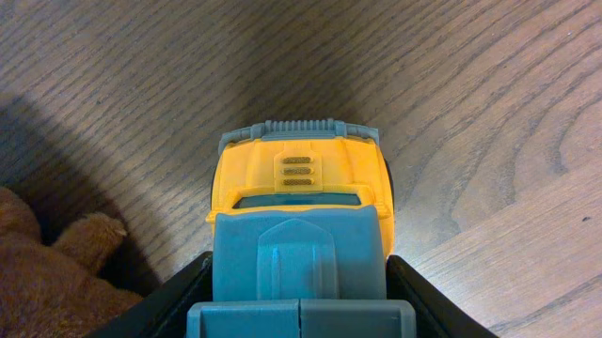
**Question:** camera to the point at x=229, y=36 distance pls
(Unit: inches) Round it.
**Answer:** 5 inches

**Question:** Distance from the point at x=523, y=113 to the point at x=369, y=239 (inches)? Round it.
**Answer:** 4 inches

**Question:** Depth of the point at x=538, y=301 from the viewer (inches)? Round it.
**Answer:** 5 inches

**Question:** What's the straight distance from the point at x=592, y=245 over to the point at x=242, y=58 (inches)? Round it.
**Answer:** 7 inches

